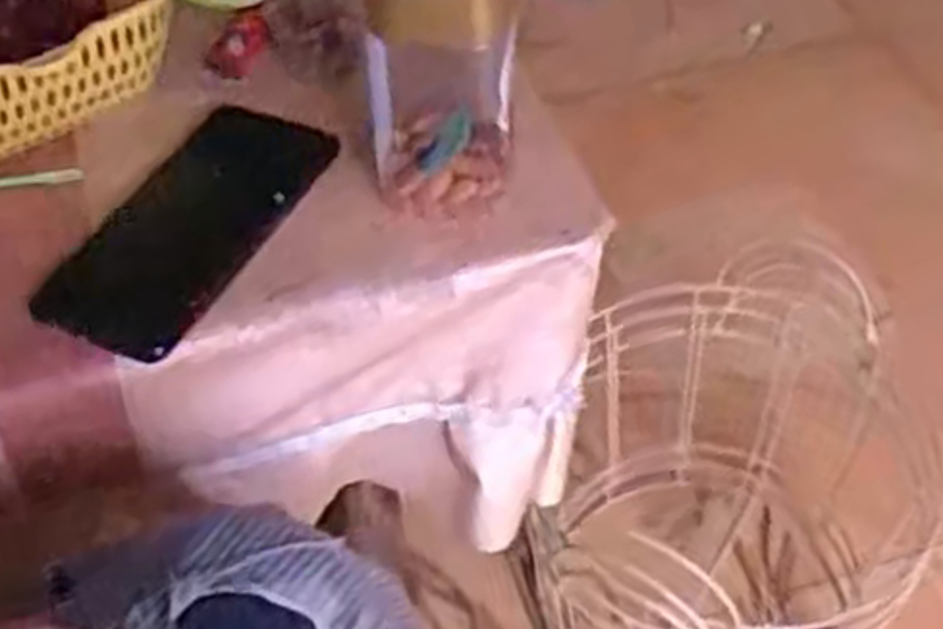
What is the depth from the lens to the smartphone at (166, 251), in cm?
64.2
